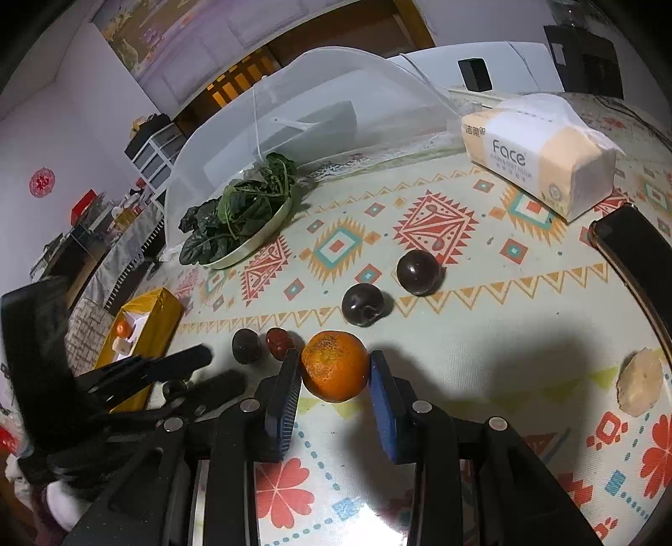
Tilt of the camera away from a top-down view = 50 degrees
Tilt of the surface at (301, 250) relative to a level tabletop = 0 degrees
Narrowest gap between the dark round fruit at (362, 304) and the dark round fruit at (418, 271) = 1.4 centimetres
